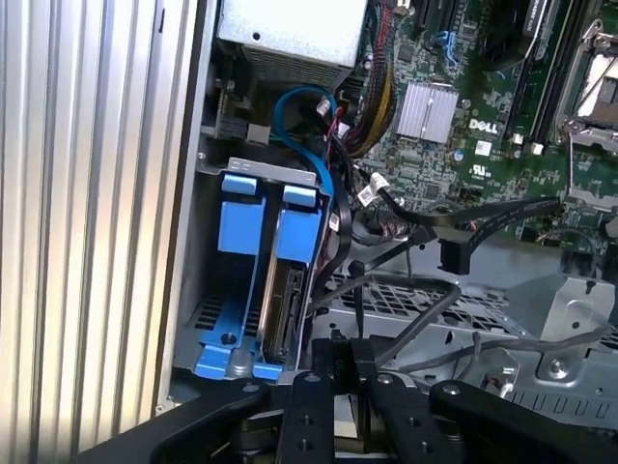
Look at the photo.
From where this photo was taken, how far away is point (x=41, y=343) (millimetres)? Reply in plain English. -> The z-distance from the camera to point (x=41, y=343) is 365 mm.
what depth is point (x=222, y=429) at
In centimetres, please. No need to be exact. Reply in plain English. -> The range from the camera to point (x=222, y=429) is 10 cm.
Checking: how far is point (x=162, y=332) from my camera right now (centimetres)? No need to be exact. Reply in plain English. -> The range from the camera to point (x=162, y=332) is 19 cm.
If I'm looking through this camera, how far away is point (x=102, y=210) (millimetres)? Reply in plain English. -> Point (x=102, y=210) appears at a camera distance of 339 mm.
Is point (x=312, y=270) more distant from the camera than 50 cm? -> no
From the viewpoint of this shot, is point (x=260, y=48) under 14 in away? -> yes
